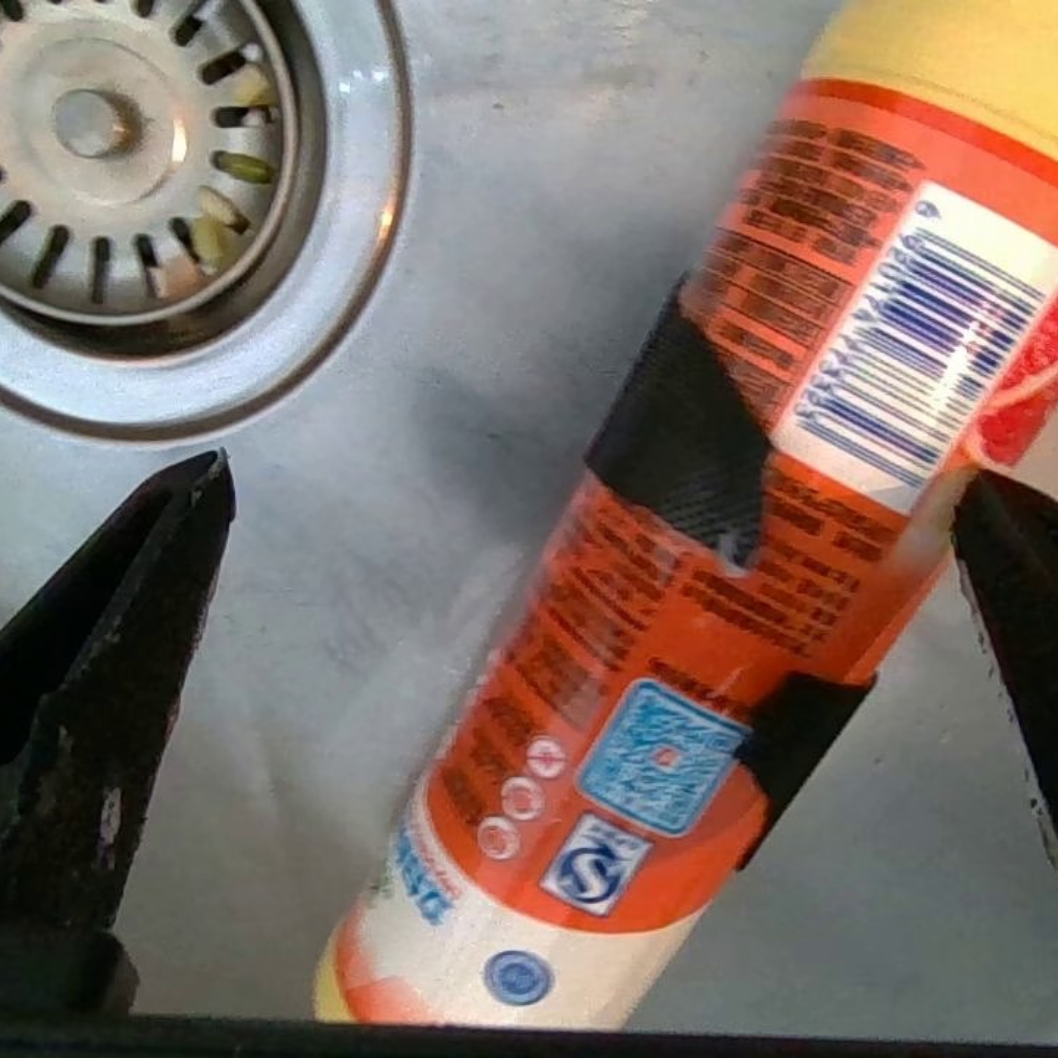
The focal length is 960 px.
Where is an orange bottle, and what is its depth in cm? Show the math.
Pixel: (726, 617)
Endpoints: (614, 401), (919, 604)
Apparent span = sqrt((919 - 614)**2 + (604 - 401)**2) = 366 px
Physical span ~ 5.0 cm
Depth = focal length * physical span / apparent span = 960 * 5.0 / 366 = 13.1 cm
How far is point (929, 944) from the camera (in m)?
0.191
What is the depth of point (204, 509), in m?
0.115
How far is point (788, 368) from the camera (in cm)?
11.9
